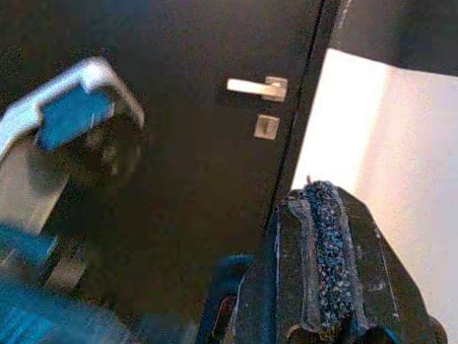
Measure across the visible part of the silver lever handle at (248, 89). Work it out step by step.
Physical span ≈ 13.0 cm
Edge pixels: (227, 89), (286, 89)
Span in the image = 286 - 227 = 59 px
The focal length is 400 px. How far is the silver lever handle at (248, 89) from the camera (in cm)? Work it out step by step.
Depth = focal length × physical span / span in the image = 400 × 13.0 / 59 = 88.1 cm
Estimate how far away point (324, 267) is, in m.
0.07
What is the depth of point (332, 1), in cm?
86.7
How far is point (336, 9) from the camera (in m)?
0.87
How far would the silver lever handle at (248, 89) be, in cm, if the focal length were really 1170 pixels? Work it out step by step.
Depth = focal length × physical span / span in the image = 1170 × 13.0 / 59 = 257.8 cm
